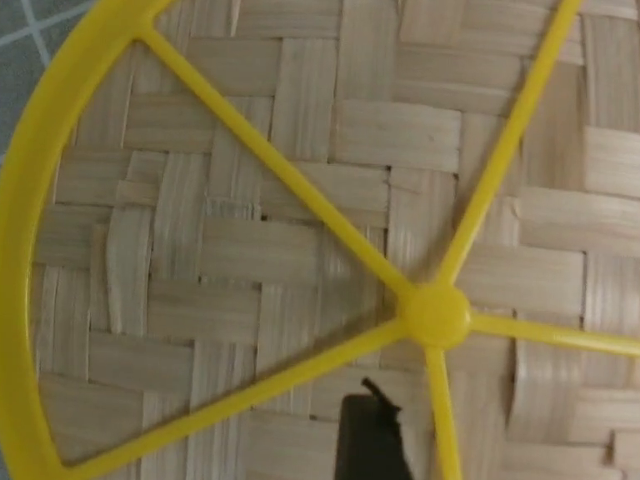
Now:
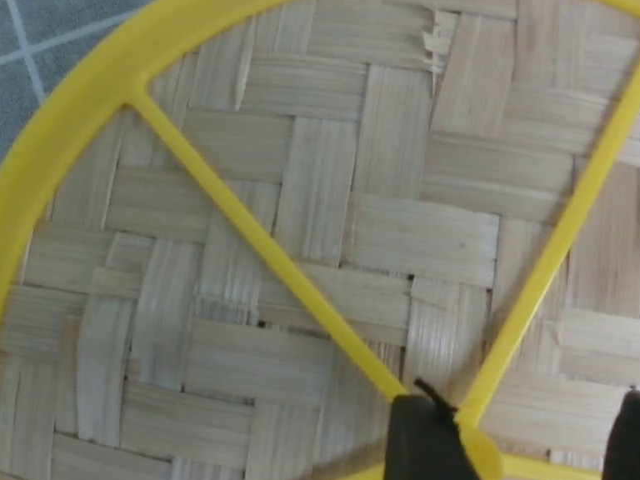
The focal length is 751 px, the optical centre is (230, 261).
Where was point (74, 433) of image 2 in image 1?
[107, 329]
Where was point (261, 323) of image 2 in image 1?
[263, 217]
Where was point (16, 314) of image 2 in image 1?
[48, 231]
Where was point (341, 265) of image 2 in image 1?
[329, 161]
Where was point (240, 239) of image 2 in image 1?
[241, 147]
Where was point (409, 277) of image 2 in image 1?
[387, 167]
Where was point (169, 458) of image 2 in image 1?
[191, 343]
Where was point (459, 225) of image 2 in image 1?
[428, 121]
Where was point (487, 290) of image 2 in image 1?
[454, 175]
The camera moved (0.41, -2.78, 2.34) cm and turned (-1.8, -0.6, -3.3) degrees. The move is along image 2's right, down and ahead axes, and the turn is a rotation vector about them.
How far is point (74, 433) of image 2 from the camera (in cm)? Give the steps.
Match in image 1: (107, 329)
Lens distortion: small
Corrected for the turn = (107, 329) rotated by (1.8, 0.6, 3.3) degrees = (112, 298)
Parallax in y = 298 - 433 = -135 px
Pixels from centre = 298 - 261 = 37 px
Depth = (focal length · move down - pixels from centre · move ahead) / parallax = (751 · (-2.78) - 37 · 2.34) / (-135) = (-2087.78 - 86.58) / (-135) = -2174.36 / (-135) = 16.1 cm
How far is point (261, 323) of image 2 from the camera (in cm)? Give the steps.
Match in image 1: (263, 217)
Lens distortion: small
Corrected for the turn = (263, 217) rotated by (1.8, 0.6, 3.3) degrees = (274, 195)
Parallax in y = 195 - 323 = -128 px
Pixels from centre = 195 - 261 = -66 px
Depth = (focal length · move down - pixels from centre · move ahead) / parallax = (751 · (-2.78) - (-66) · 2.34) / (-128) = (-2087.78 - (-154.44)) / (-128) = -1933.34 / (-128) = 15.1 cm
